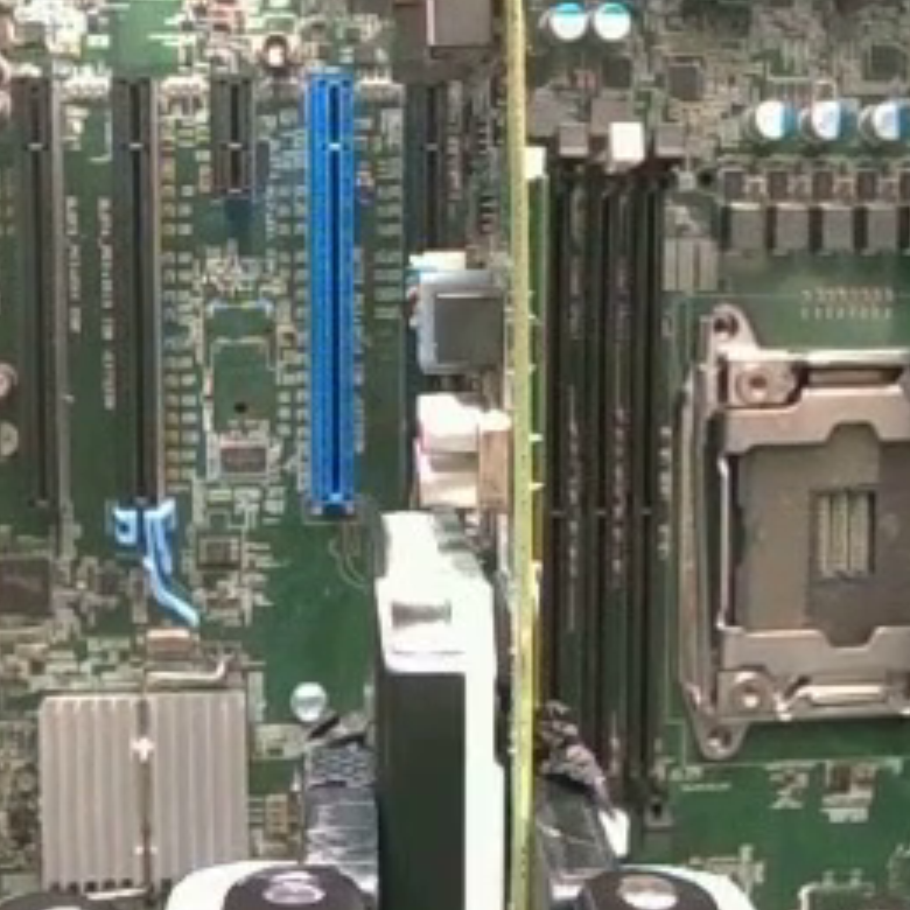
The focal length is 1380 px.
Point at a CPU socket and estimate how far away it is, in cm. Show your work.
Pixel: (838, 470)
Opposite edges: (838, 353), (843, 717)
Size in the image = √((843 - 838)² + (717 - 353)²) = 364 px
Actual size ≈ 8.3 cm
Distance = focal length × actual size / size in the image = 1380 × 8.3 / 364 = 31.5 cm
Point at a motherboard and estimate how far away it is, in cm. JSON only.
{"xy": [106, 103], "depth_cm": 29.1}
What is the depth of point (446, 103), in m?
0.294
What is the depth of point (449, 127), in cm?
29.5
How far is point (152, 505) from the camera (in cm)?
29.2
